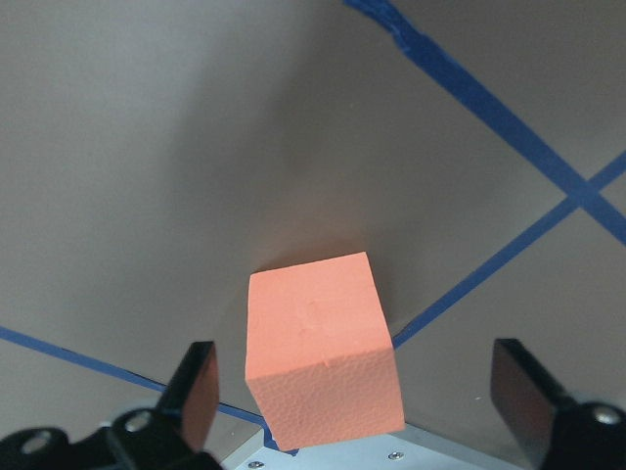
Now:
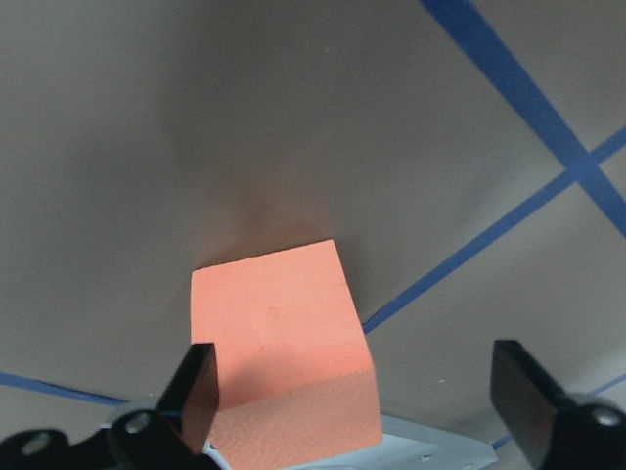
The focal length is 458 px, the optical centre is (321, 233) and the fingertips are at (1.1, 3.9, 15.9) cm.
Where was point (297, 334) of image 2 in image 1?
[331, 321]
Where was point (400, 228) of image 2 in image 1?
[423, 247]
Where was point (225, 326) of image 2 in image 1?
[275, 316]
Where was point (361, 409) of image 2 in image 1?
[383, 388]
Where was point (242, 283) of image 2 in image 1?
[289, 283]
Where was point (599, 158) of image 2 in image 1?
[597, 185]
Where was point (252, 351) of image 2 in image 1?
[295, 333]
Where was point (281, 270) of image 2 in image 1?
[321, 274]
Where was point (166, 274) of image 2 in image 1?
[229, 276]
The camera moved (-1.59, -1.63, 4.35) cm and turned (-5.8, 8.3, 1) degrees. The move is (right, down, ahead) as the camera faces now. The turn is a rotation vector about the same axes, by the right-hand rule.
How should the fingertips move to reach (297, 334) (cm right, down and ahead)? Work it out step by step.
Same point in image 1: (331, 321)
Lens distortion: small
With the camera's turn undone = (331, 321) rotated by (5.8, -8.3, -1) degrees = (266, 274)
Disparity in y = 274 - 334 = -60 px
Pixels from centre = 274 - 233 = 41 px
Depth = (focal length × move down - pixels from centre × move ahead) / disparity = (458 × (-1.63) - 41 × 4.35) / (-60) = (-746.54 - 178.35) / (-60) = -924.89 / (-60) = 15.4 cm
Right of the camera = (x - centre x) × depth / focal length = (297 - 321) × 15.4 / 458 = -0.8 cm
Down from the camera = (y - centre y) × depth / focal length = (334 - 233) × 15.4 / 458 = 3.4 cm
From the fingertips = (right, down, depth) - fingertips = (-0.8, 3.4, 15.4) - (1.1, 3.9, 15.9) = (-1.9, -0.5, -0.5) cm
Between the fingers? yes
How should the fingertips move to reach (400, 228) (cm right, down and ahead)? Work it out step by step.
Same point in image 1: (423, 247)
Lens distortion: small
With the camera's turn undone = (423, 247) rotated by (5.8, -8.3, -1) degrees = (355, 200)
Disparity in x = 355 - 400 = -45 px
Pixels from centre = 355 - 321 = 34 px
Depth = (focal length × move right - pixels from centre × move ahead) / disparity = (458 × (-1.59) - 34 × 4.35) / (-45) = (-728.22 - 147.9) / (-45) = -876.12 / (-45) = 19.5 cm
Right of the camera = (x - centre x) × depth / focal length = (400 - 321) × 19.5 / 458 = 3.4 cm
Down from the camera = (y - centre y) × depth / focal length = (228 - 233) × 19.5 / 458 = -0.2 cm
From the fingertips = (right, down, depth) - fingertips = (3.4, -0.2, 19.5) - (1.1, 3.9, 15.9) = (2.3, -4.1, 3.6) cm
Between the fingers? no
